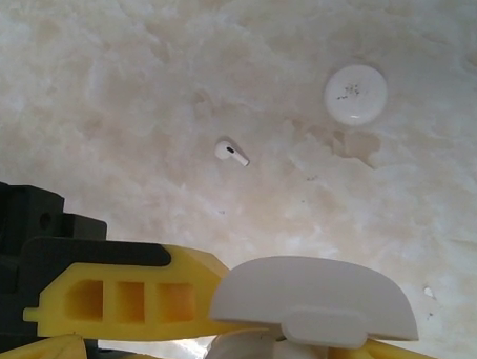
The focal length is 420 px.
Judged from the camera's view, is the sentence 'the white disc at [356, 91] is not on the gripper's left' false or true? true
Taking leftward in the camera view as positive, is the sideways position of the white disc at [356, 91] minus that of the gripper positive or negative? negative
